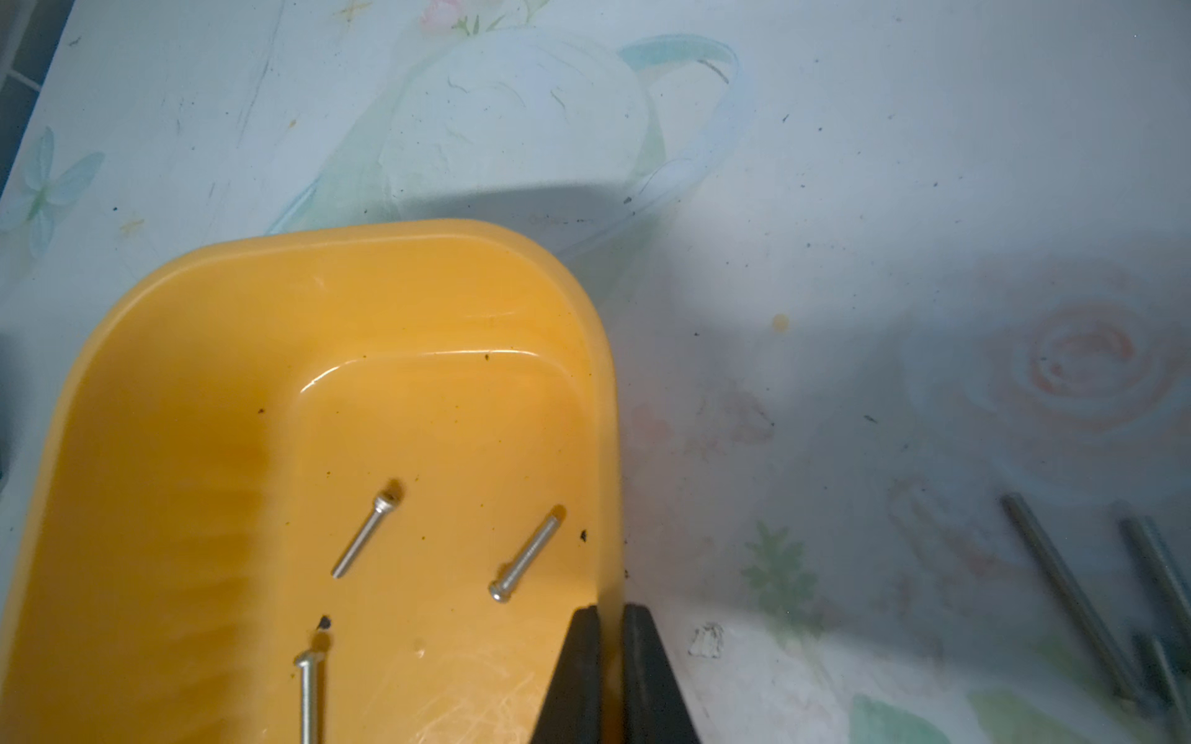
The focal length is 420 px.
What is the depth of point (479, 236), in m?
0.12
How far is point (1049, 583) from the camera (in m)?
0.12
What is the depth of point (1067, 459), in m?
0.12
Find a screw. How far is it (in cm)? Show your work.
Location: (502, 587)
Edges: (493, 598), (560, 521)
Apparent span = √((560 - 493)² + (598 - 521)²) = 102 px
Actual span ≈ 3.4 cm
Distance = focal length × actual span / apparent span = 420 × 3.4 / 102 = 14.0 cm
